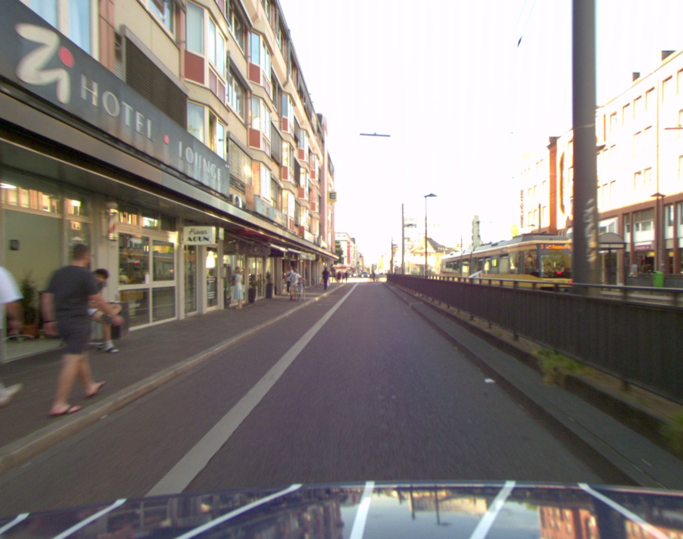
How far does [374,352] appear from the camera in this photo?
27.4 feet

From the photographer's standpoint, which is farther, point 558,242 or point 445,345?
point 558,242

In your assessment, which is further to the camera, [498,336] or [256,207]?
[256,207]

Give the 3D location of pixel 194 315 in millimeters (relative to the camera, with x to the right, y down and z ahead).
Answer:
(-4665, 1462, 13647)

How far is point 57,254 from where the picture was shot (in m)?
9.21

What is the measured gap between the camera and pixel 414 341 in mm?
9427

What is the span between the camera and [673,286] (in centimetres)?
1701

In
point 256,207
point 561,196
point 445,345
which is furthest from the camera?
point 561,196

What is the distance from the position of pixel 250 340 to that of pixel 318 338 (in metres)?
1.64

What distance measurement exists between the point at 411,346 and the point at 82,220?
6.99 m

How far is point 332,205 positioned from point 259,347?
45195mm

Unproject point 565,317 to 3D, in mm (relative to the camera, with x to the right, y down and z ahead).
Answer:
(2618, 565, 4654)

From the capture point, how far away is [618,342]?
3.62m

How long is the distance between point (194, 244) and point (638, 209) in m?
35.5

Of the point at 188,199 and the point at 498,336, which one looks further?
the point at 188,199

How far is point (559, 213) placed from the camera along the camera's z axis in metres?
49.1

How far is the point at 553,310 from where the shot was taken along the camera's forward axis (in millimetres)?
4982

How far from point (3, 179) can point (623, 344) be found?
8.45 metres

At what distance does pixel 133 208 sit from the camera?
9.75 m

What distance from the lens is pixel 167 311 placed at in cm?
1216

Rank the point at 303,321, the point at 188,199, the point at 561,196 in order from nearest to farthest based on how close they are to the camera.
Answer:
1. the point at 188,199
2. the point at 303,321
3. the point at 561,196

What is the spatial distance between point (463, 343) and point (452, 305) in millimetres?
3325

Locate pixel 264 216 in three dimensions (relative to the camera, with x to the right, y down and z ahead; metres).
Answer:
(-3.11, -2.17, 17.38)
